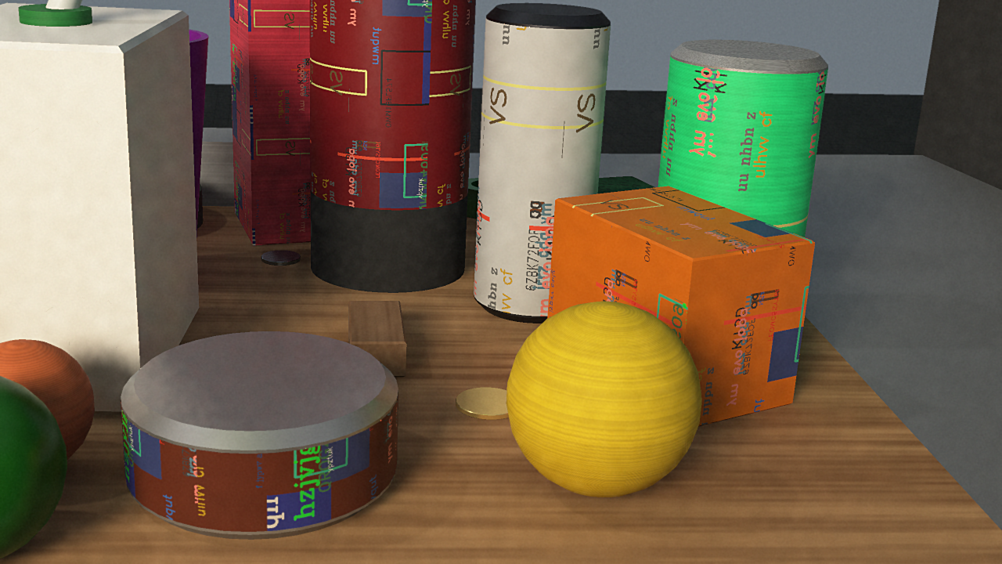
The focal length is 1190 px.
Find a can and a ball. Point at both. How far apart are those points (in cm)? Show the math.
Can: at (260, 434), depth: about 33.6 cm
Ball: at (603, 399), depth: about 34.8 cm
Offset in the image plane: about 9.9 cm
Depth offset = 34.8 - 33.6 = 1.2 cm
Straight-line distance = sqrt(offset in the image plane^2 + depth offset^2) = sqrt(9.9^2 + 1.2^2) = 10.0 cm
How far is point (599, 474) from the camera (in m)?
0.35
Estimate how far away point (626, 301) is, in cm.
44.2
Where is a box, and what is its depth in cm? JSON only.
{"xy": [693, 285], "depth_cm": 41.0}
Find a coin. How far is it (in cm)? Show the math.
Location: (280, 258)
Edges: (261, 257), (300, 257)
Size in pixels = 300 - 261 = 39 px
Actual size: about 1.9 cm
Depth = focal length * actual size / size in pixels = 1190 * 1.9 / 39 = 58.0 cm
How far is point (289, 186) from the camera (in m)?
0.61
